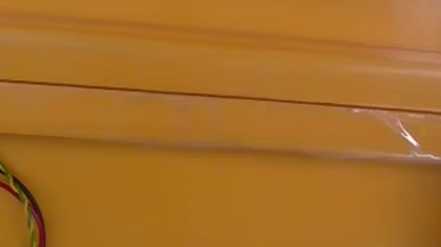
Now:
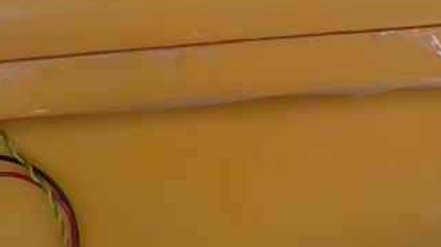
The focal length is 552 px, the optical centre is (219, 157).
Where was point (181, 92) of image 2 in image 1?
[180, 134]
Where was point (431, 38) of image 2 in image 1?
[396, 120]
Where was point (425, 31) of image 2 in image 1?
[392, 113]
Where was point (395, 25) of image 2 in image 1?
[368, 105]
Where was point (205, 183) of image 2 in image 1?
[172, 214]
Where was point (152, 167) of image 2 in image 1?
[126, 192]
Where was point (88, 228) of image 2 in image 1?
[55, 241]
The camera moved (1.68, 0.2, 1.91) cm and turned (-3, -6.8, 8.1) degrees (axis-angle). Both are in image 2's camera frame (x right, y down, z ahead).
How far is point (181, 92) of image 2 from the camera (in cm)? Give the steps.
In image 1: (180, 134)
Lens distortion: small
With the camera's turn undone = (180, 134) rotated by (3, 6.8, -8.1) degrees = (240, 106)
Shift in x = 240 − 181 = 59 px
Pixels from centre = 240 − 219 = 21 px
Depth = (focal length × move right − pixels from centre × move ahead) / shift = (552 × 1.68 − 21 × 1.91) / 59 = (927.36 − 40.11) / 59 = 887.25 / 59 = 15.0 cm
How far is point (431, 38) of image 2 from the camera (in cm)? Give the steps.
In image 1: (396, 120)
Lens distortion: small
With the camera's turn undone = (396, 120) rotated by (3, 6.8, -8.1) degrees = (463, 58)
Shift in x = 463 − 431 = 32 px
Pixels from centre = 463 − 219 = 244 px
Depth = (focal length × move right − pixels from centre × move ahead) / shift = (552 × 1.68 − 244 × 1.91) / 32 = (927.36 − 466.04) / 32 = 461.32 / 32 = 14.4 cm
